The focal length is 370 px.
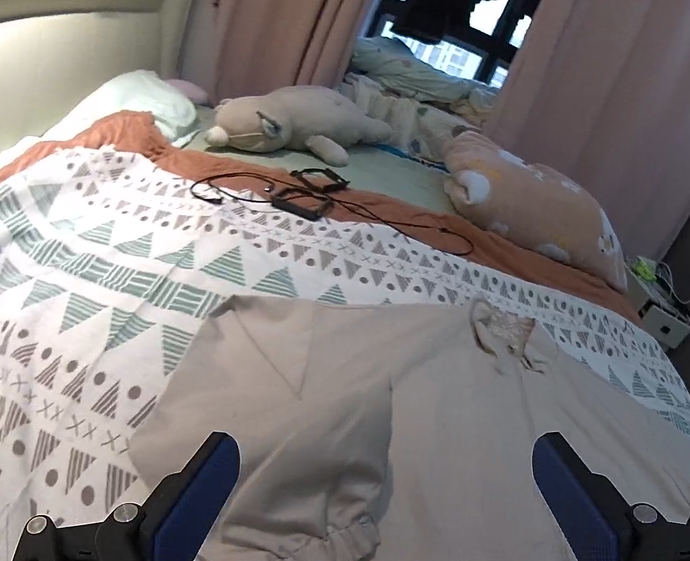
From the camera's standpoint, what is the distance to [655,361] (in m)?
0.65

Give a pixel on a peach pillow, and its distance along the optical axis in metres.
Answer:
(535,212), 0.913 metres

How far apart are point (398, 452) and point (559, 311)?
1.797ft

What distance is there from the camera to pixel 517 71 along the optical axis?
1174mm

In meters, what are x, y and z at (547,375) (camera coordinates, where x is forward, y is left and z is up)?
(0.505, -0.320, -0.145)

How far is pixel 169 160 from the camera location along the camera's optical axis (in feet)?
2.60

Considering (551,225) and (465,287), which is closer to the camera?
(465,287)

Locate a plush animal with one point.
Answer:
(291, 120)

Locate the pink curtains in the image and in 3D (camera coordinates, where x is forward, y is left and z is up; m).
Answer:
(619,64), at (1.032, -1.108, 0.990)

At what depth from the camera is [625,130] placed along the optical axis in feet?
3.84

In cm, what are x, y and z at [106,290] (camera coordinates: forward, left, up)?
(41.4, 31.8, -0.2)

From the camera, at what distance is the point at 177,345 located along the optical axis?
37.8 centimetres

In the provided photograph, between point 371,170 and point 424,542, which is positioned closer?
point 424,542

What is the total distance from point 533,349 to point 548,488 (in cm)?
52.7

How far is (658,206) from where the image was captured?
1307 millimetres

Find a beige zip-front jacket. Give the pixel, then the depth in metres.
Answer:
[470,452], 0.353 metres

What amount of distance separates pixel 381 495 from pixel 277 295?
29.8 centimetres

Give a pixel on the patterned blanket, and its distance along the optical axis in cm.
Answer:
(82,285), 40.5 cm

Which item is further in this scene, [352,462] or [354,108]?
[354,108]

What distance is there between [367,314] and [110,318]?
1.126 feet

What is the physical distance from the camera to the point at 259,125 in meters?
0.91

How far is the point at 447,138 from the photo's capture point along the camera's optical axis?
1.43m
